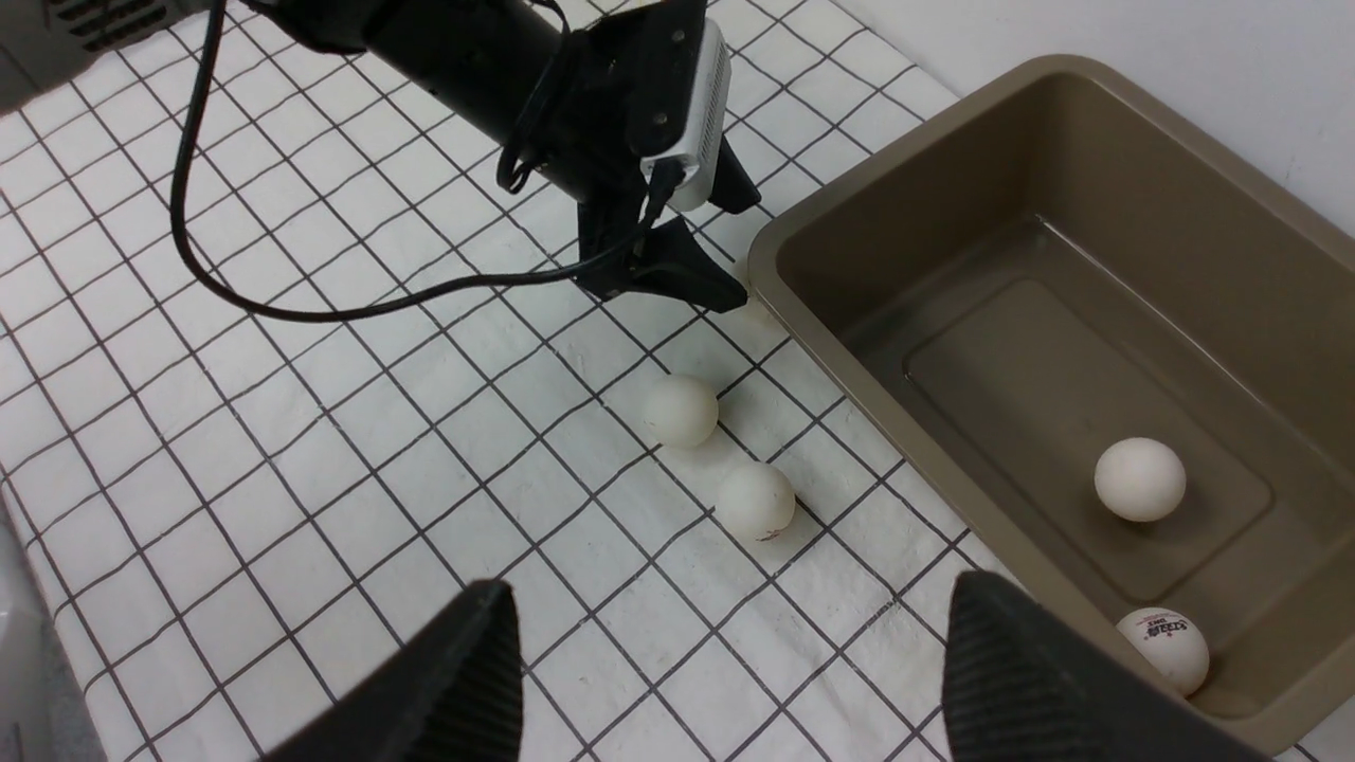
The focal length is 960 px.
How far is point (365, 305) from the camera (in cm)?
58.5
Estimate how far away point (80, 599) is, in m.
0.505
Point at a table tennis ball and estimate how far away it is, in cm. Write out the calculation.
Location: (1140, 472)
Opposite edges: (1140, 438), (1140, 521)
Apparent size = 521 - 438 = 83 px
Physical size ≈ 4.0 cm
Depth = focal length · physical size / apparent size = 960 · 4.0 / 83 = 46.3 cm
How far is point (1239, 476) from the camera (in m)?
0.487
